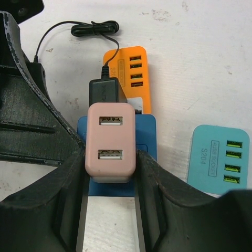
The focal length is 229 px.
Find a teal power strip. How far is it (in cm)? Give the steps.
Location: (220, 157)
Opposite edges: (189, 157), (248, 164)
Size in the image = √((248 − 189)² + (164 − 157)²) = 59 px
Physical size ≈ 5.0 cm
Distance = focal length × physical size ÷ size in the image = 229 × 5.0 ÷ 59 = 19.4 cm
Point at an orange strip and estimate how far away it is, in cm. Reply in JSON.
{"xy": [130, 68], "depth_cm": 25.5}
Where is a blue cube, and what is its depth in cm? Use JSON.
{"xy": [147, 131], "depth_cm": 16.7}
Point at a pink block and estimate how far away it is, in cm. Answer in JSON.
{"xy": [111, 139], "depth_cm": 11.9}
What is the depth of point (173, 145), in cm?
24.6
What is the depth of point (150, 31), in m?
0.295
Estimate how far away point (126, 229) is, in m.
0.233
